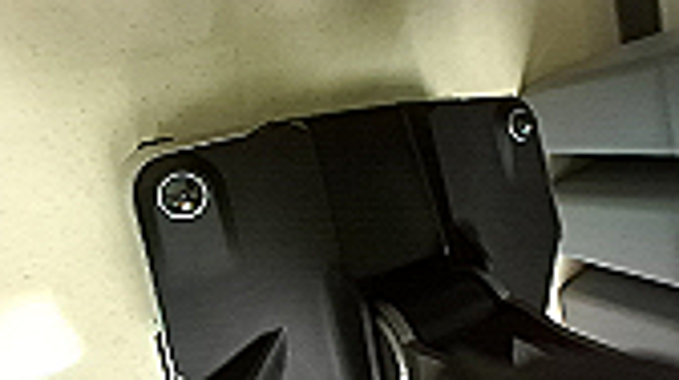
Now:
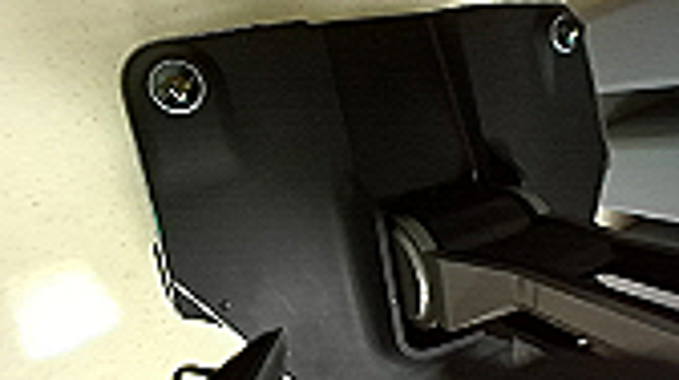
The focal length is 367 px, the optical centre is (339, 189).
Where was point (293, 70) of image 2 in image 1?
[286, 172]
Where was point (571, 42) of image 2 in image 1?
[526, 133]
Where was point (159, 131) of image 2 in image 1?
[165, 235]
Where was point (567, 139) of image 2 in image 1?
[524, 215]
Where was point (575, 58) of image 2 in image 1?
[530, 146]
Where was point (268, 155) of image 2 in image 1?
[264, 250]
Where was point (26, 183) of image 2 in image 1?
[17, 258]
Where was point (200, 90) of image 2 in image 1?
[203, 197]
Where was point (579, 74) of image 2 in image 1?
[534, 160]
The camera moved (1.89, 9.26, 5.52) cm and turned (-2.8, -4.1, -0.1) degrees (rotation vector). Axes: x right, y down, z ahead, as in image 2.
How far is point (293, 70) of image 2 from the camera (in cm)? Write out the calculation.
In image 1: (286, 172)
Lens distortion: small
Without the rotation = (286, 172) rotated by (2.8, 4.1, 0.1) degrees = (312, 154)
Shift in y = 154 − 70 = 84 px
Pixels from centre = 154 − 189 = -35 px
Depth = (focal length × move down − pixels from centre × move ahead) / shift = (367 × 9.26 − (-35) × 5.52) / 84 = (3398.42 − (-193.2)) / 84 = 3591.62 / 84 = 42.8 cm
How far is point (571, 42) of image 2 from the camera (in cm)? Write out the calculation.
In image 1: (526, 133)
Lens distortion: small
Without the rotation = (526, 133) rotated by (2.8, 4.1, 0.1) degrees = (562, 112)
Shift in y = 112 − 42 = 70 px
Pixels from centre = 112 − 189 = -77 px
Depth = (focal length × move down − pixels from centre × move ahead) / shift = (367 × 9.26 − (-77) × 5.52) / 70 = (3398.42 − (-425.04)) / 70 = 3823.46 / 70 = 54.6 cm
